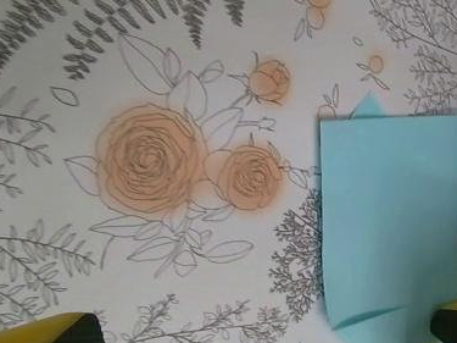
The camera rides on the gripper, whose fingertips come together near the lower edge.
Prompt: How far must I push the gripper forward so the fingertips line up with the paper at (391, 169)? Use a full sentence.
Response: Looking down the gripper's axis, the fingertips are behind the paper at (391, 169) by 13.8 centimetres.

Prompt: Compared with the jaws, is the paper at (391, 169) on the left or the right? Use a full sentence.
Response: Relative to the end effector, the paper at (391, 169) falls on the right.

